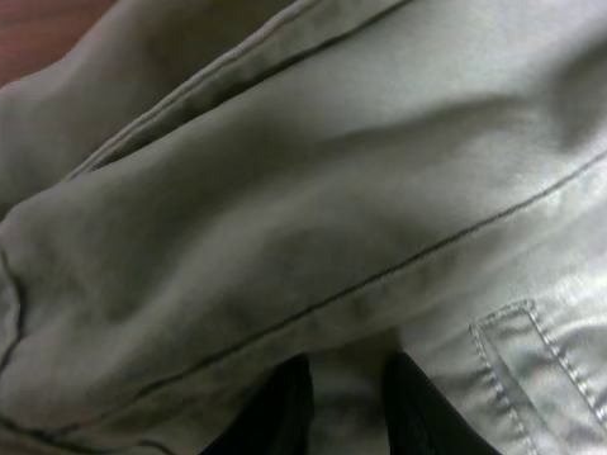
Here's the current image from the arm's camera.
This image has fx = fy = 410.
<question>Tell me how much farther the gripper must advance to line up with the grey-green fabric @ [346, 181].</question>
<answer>13 millimeters</answer>
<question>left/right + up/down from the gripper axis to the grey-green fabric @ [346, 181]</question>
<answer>1 millimeter to the right, 42 millimeters up</answer>
